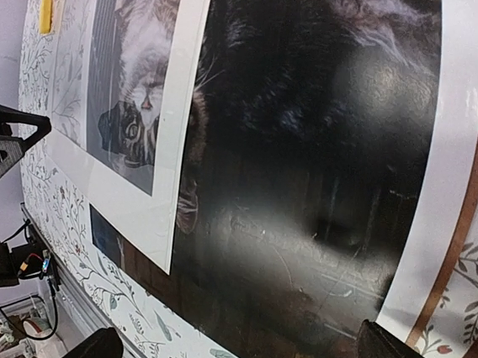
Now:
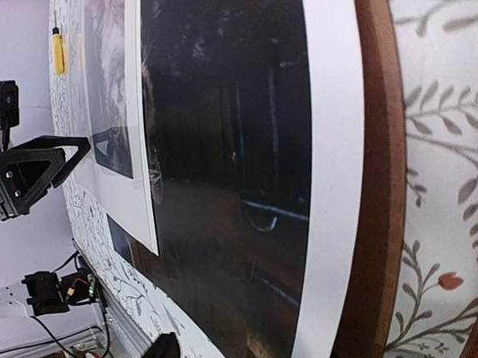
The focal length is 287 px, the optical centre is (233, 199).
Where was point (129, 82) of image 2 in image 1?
[167, 96]
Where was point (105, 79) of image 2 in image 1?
[125, 73]
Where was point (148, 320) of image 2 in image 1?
[125, 316]
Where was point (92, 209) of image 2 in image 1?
[65, 191]
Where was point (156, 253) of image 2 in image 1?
[165, 271]
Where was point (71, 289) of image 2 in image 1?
[24, 264]
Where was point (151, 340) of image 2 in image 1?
[123, 333]
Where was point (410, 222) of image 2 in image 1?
[431, 315]
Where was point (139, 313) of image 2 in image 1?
[112, 307]
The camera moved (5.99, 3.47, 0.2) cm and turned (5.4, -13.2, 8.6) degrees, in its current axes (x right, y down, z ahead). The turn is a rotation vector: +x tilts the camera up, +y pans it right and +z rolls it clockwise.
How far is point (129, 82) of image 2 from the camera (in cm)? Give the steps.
Match in image 1: (167, 96)
Lens distortion: too large to triangulate
Estimated depth ≈ 16.9 cm
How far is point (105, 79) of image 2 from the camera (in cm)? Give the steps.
Match in image 1: (125, 73)
Lens distortion: too large to triangulate
Estimated depth ≈ 20.8 cm
